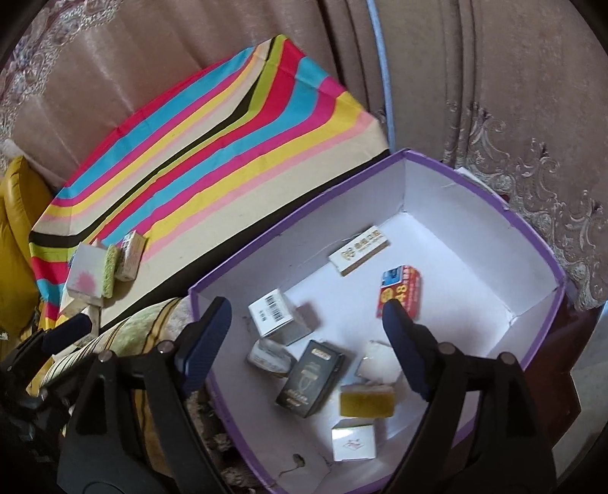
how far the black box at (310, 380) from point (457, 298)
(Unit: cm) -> 19.9 cm
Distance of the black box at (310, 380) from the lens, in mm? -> 205 mm
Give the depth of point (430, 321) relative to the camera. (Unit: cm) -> 23.8 cm
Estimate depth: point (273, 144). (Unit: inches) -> 13.7 in
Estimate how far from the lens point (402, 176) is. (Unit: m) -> 0.273 m
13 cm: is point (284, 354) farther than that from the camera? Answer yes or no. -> yes
